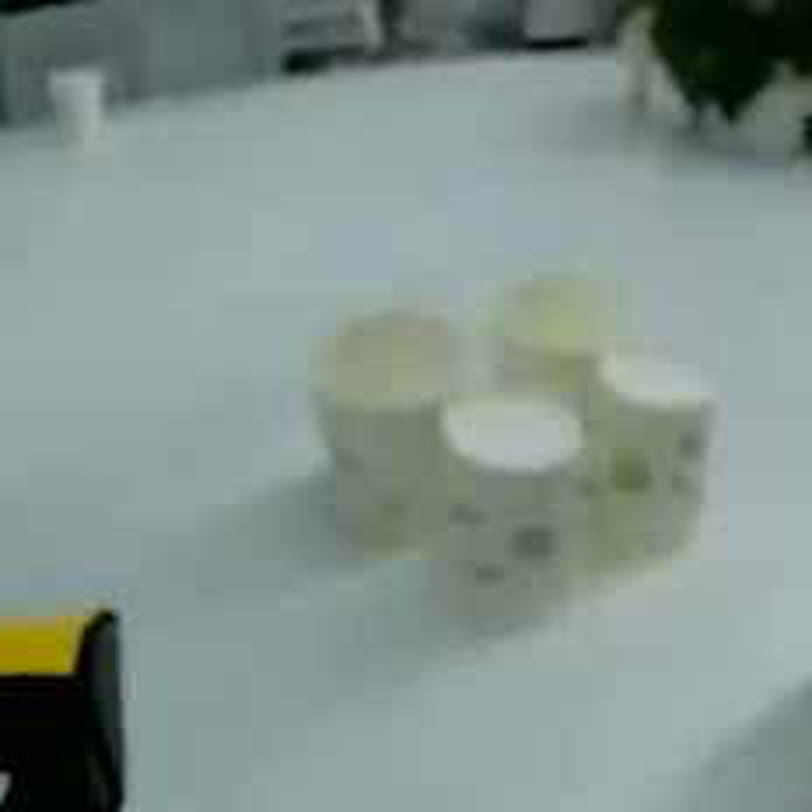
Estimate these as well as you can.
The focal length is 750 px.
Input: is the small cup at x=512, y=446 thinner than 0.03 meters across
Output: Nope
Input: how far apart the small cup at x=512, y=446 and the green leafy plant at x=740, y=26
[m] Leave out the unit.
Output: 0.689
